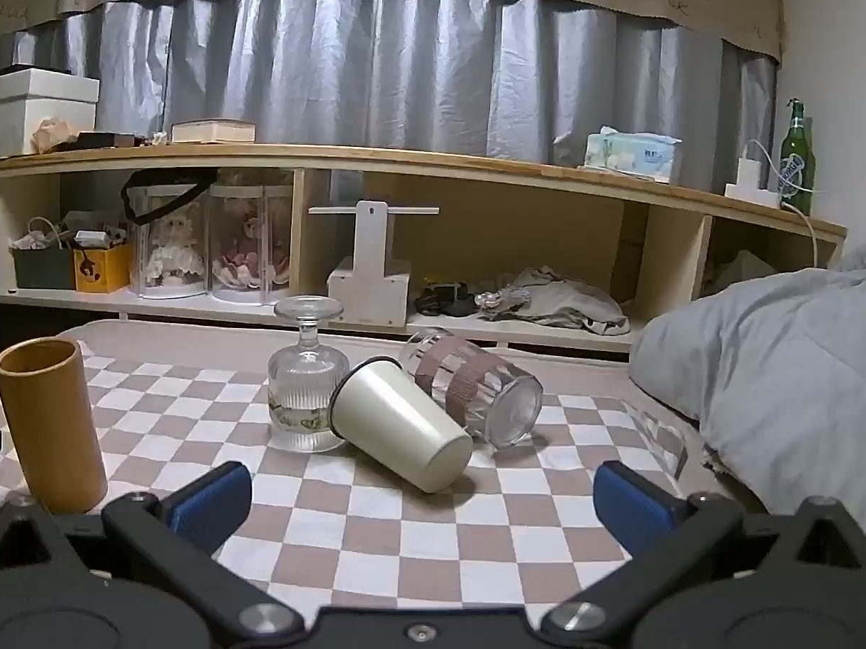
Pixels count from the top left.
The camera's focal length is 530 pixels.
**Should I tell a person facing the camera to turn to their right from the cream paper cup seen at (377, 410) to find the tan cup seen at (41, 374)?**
yes

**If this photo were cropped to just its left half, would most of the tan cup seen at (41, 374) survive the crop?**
yes

